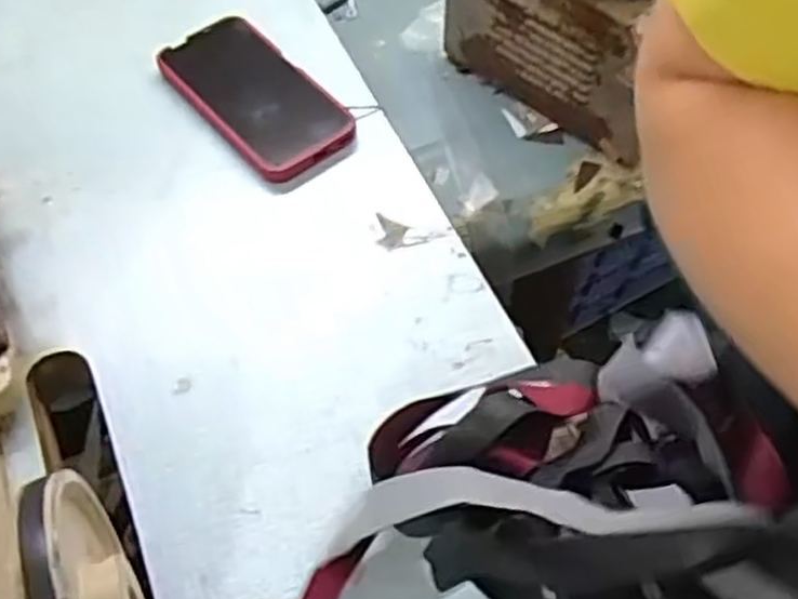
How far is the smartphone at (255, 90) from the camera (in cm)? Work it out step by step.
Edges: (194, 32), (323, 162)
Physical span across the view ~ 13.7 cm
Apparent span = sqrt((323 - 194)**2 + (162 - 32)**2) = 183 px
Focal length ~ 860 px
Distance from the camera = focal length * physical span / apparent span = 860 * 13.7 / 183 = 64.4 cm
